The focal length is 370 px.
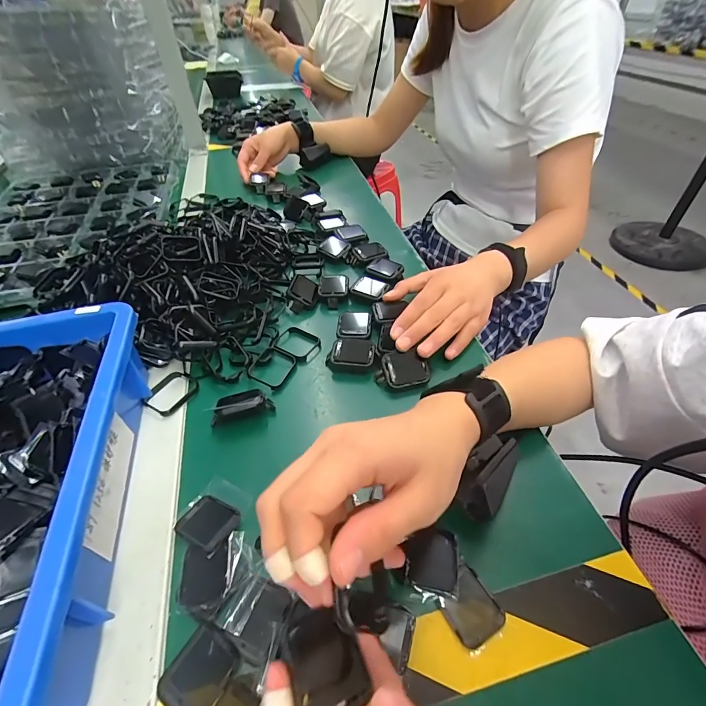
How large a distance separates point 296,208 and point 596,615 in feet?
1.942

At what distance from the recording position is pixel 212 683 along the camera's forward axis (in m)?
0.207

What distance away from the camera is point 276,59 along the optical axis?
1.341 metres

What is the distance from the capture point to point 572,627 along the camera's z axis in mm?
222

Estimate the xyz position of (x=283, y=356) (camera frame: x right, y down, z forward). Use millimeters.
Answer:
(-71, 4, 382)

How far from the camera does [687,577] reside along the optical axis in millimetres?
296

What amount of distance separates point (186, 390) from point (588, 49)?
0.600 meters

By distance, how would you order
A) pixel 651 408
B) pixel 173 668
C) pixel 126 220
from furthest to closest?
pixel 126 220, pixel 651 408, pixel 173 668

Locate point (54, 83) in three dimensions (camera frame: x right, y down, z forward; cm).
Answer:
(-54.2, -48.9, 67.1)

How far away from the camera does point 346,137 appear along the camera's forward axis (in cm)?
81.9

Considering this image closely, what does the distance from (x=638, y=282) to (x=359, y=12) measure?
1591 millimetres

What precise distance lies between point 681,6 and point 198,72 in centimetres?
205.3

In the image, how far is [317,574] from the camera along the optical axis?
0.154 meters

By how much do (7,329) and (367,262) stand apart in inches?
14.54

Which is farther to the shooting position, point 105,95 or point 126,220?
point 105,95

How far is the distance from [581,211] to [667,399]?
347mm

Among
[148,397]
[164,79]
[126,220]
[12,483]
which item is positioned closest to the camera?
[12,483]

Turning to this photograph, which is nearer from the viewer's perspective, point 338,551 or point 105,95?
point 338,551

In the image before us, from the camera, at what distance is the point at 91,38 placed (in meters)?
0.640

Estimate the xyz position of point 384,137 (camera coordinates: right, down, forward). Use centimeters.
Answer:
(6.9, -46.7, 80.1)

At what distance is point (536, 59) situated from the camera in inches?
18.16

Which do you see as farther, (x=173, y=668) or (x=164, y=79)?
(x=164, y=79)

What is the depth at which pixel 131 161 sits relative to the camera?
76.0 cm
